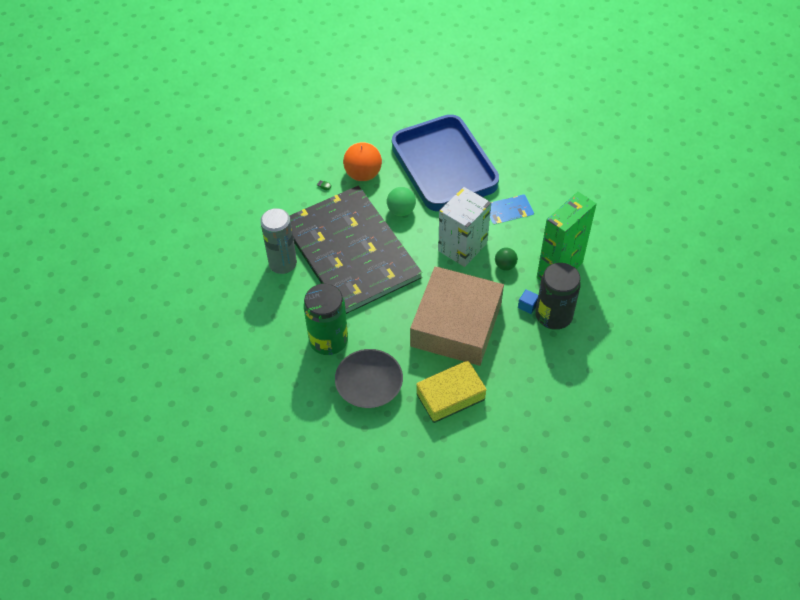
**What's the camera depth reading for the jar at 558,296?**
5.6 ft.

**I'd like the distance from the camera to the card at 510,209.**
6.4 ft.

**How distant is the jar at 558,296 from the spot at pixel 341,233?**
1.5 ft.

